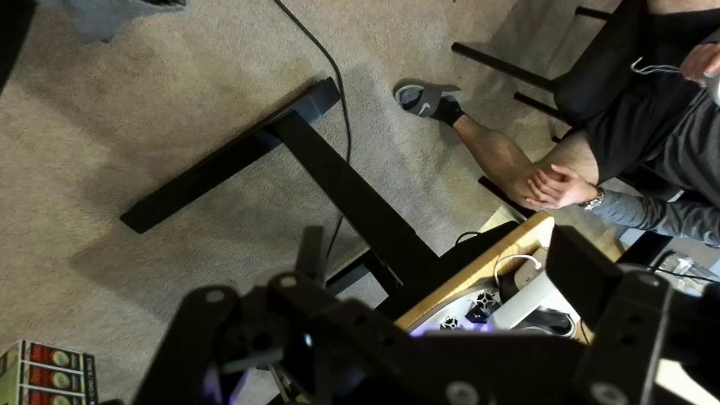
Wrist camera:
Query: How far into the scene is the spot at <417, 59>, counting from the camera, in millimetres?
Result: 1328mm
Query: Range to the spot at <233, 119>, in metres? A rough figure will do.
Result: 1.12m
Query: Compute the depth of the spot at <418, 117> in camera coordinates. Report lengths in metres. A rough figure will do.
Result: 1.47m
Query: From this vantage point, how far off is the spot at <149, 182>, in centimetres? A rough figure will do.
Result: 110cm
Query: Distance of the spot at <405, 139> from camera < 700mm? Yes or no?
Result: no
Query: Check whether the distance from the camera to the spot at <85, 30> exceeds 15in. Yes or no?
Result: yes
